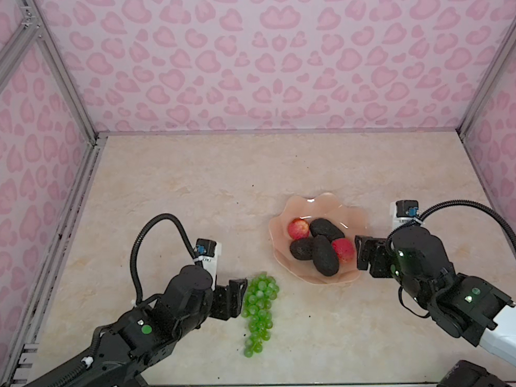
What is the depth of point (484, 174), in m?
1.173
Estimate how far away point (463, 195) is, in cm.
108.9
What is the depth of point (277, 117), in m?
1.226
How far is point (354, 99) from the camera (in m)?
1.180
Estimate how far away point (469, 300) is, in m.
0.544
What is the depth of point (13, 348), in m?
0.876
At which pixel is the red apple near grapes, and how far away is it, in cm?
(298, 228), 94.6 cm
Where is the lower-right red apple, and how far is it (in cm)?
(345, 251), 90.0 cm
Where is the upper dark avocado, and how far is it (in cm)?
(301, 249), 91.6 cm
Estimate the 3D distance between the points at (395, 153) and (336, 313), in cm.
53.8
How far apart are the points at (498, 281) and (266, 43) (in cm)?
81.7
